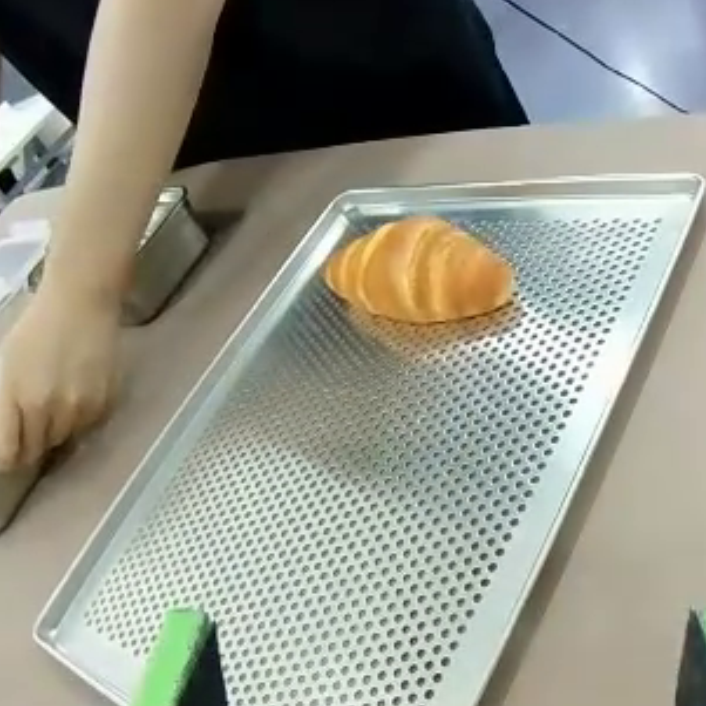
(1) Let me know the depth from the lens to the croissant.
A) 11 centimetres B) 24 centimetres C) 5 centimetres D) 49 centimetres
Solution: D
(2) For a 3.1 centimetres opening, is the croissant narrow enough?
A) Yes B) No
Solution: B
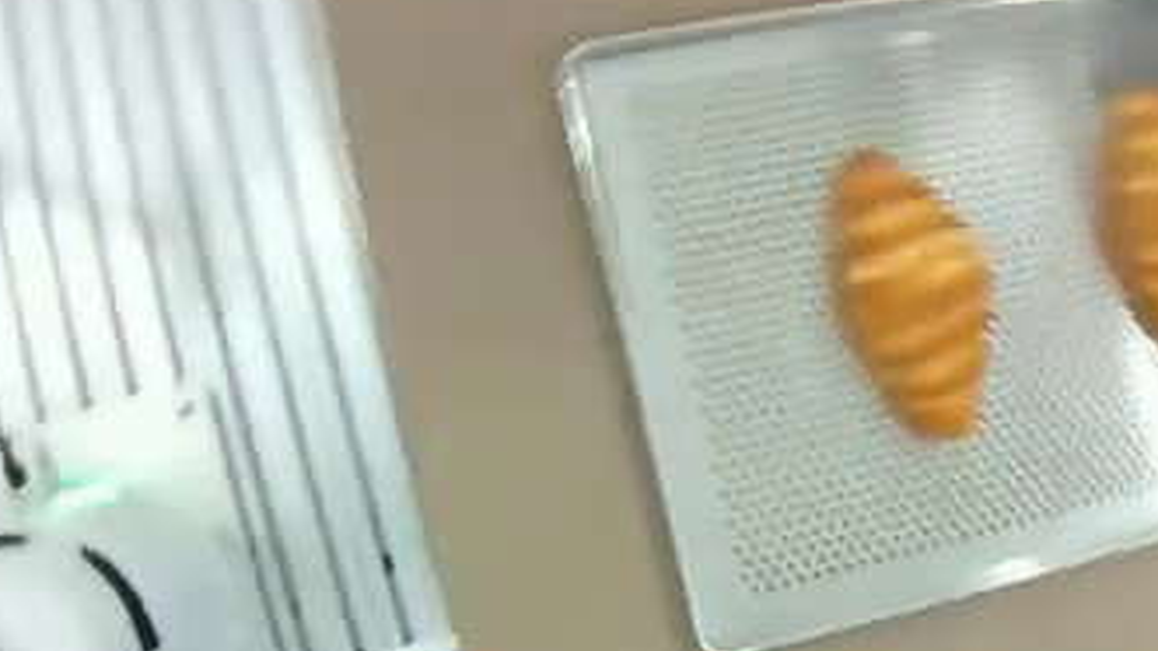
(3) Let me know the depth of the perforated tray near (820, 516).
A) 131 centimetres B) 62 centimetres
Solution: B
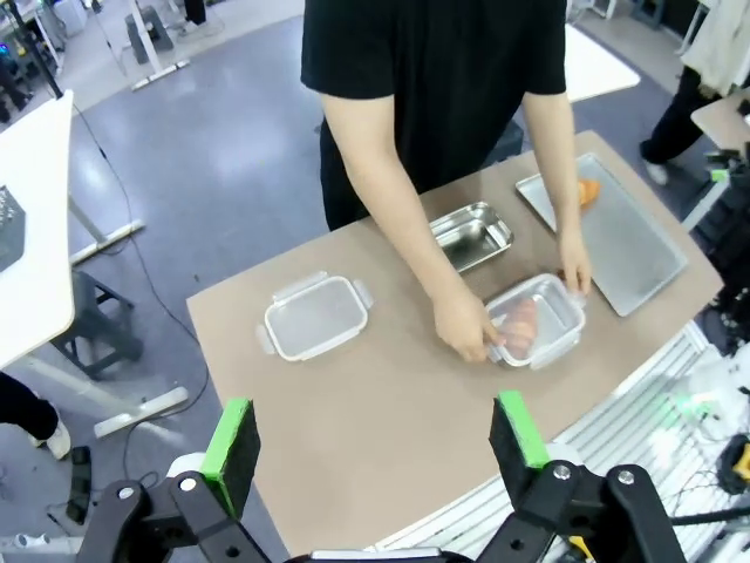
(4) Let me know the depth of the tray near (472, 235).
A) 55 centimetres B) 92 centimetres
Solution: B
